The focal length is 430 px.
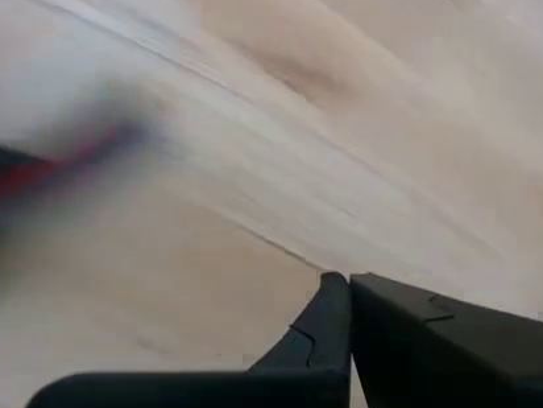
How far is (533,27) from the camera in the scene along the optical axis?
0.562 feet

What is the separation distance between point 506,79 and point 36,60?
0.173 meters

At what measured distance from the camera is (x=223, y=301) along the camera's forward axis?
14.6 centimetres

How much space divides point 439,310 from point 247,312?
0.088 metres

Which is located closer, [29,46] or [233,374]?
[233,374]

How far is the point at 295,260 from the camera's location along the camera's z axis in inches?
5.94

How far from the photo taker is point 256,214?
15.0 cm

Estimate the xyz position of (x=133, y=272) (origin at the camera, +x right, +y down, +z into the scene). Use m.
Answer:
(-0.044, 0.022, 0.142)

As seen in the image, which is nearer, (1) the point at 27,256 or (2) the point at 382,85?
(1) the point at 27,256

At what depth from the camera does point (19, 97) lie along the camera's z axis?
0.462ft

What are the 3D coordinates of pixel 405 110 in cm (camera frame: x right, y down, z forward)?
(5.1, -3.6, 16.0)

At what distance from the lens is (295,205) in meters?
0.152

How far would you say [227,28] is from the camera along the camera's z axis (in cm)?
15.1

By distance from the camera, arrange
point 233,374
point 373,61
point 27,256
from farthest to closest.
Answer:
point 373,61 → point 27,256 → point 233,374

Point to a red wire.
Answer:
(16, 178)

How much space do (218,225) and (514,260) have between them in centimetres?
12.0

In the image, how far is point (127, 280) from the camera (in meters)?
0.142
